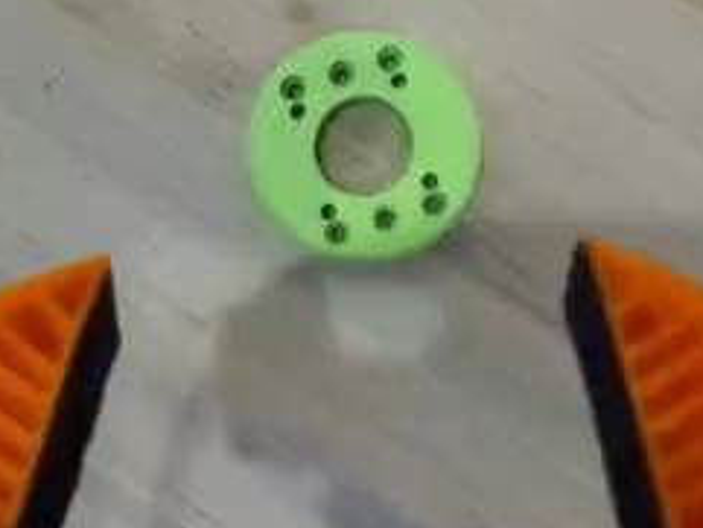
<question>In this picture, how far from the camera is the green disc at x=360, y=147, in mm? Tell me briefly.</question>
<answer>Maybe 423mm.</answer>
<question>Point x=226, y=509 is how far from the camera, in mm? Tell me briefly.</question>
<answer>Roughly 430mm.</answer>
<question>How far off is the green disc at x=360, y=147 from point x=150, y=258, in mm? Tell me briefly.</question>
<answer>Roughly 95mm in a straight line.</answer>
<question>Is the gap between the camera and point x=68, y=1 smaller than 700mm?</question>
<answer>yep</answer>
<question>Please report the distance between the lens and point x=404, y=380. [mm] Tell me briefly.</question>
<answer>Roughly 426mm.</answer>
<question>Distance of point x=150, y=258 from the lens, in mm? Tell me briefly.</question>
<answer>Maybe 427mm.</answer>
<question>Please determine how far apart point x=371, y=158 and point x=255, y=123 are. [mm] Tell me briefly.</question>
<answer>49mm or so.</answer>
